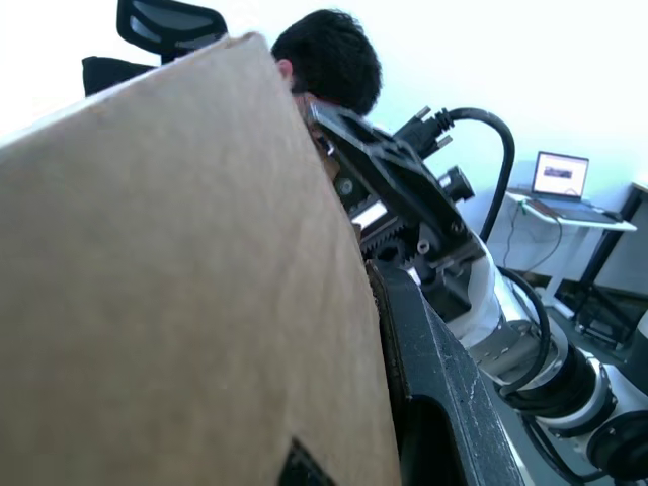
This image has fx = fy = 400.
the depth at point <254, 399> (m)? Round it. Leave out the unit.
0.07
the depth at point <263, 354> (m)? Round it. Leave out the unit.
0.07
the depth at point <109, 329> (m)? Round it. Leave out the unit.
0.05
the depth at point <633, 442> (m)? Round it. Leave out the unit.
0.28
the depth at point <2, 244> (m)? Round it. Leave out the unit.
0.05
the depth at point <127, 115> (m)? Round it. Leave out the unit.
0.07
